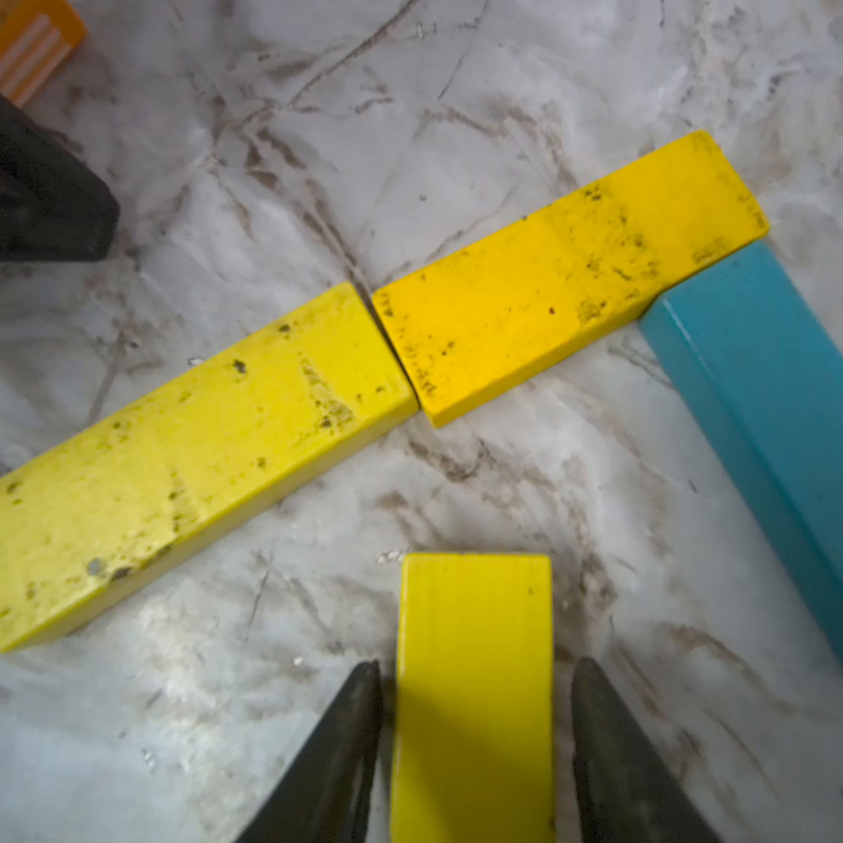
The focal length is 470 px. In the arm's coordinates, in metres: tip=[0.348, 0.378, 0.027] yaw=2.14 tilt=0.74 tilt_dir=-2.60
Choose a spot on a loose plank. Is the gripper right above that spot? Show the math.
Loose plank: at (473, 693)
Going straight down, the gripper lands at: (481, 688)
Error right in the image ≈ -0.002 m
Error up in the image ≈ 0.001 m
Image right, in the arm's axes = (cos(yaw), sin(yaw)) = (cos(2.14), sin(2.14)) = (-0.539, 0.842)
Image up, in the arm's axes = (-sin(yaw), cos(yaw)) = (-0.842, -0.539)
Move = error right × image right + error up × image up = -0.002 × (-0.539, 0.842) + 0.001 × (-0.842, -0.539) = (0.000, -0.002) m
New position = tip + move = (0.348, 0.378) + (0.000, -0.002) = (0.348, 0.376) m
Length of the move = √(0.000² + (-0.002)²) = 0.002 m
Lined up (within 0.02 m)? 0.002 < 0.02, so yes
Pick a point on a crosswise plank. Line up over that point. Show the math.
Crosswise plank: at (827, 466)
Going straight down, the gripper lands at: (481, 688)
Error right in the image ≈ 0.071 m
Error up in the image ≈ 0.041 m
Image right, in the arm's axes = (cos(yaw), sin(yaw)) = (cos(2.14), sin(2.14)) = (-0.539, 0.842)
Image up, in the arm's axes = (-sin(yaw), cos(yaw)) = (-0.842, -0.539)
Move = error right × image right + error up × image up = 0.071 × (-0.539, 0.842) + 0.041 × (-0.842, -0.539) = (-0.073, 0.038) m
New position = tip + move = (0.348, 0.378) + (-0.073, 0.038) = (0.275, 0.416) m
Length of the move = √((-0.073)² + 0.038²) = 0.082 m
Lined up before the move (within 0.02 m)? 0.082 ≥ 0.02, so no
